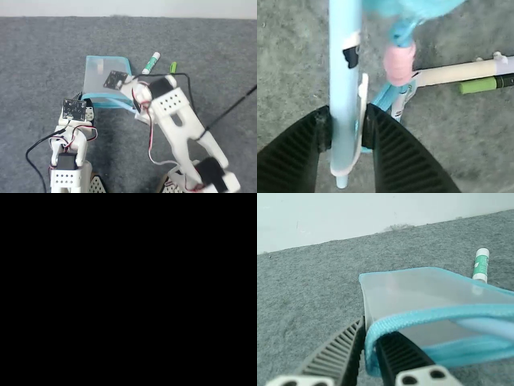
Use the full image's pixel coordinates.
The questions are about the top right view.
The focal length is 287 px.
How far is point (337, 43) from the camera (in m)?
0.105
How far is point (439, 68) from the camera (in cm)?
21.3
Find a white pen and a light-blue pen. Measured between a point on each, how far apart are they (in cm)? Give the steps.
White pen: pixel (462, 71), depth ≈ 21.2 cm
Light-blue pen: pixel (346, 11), depth ≈ 10.0 cm
Difference across the image ≈ 8.0 cm
Depth difference = 21.2 - 10.0 = 11.2 cm
Total distance = √(difference across the image² + depth difference²) = √(8.0² + 11.2²) = 13.8 cm
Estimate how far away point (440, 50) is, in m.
0.211
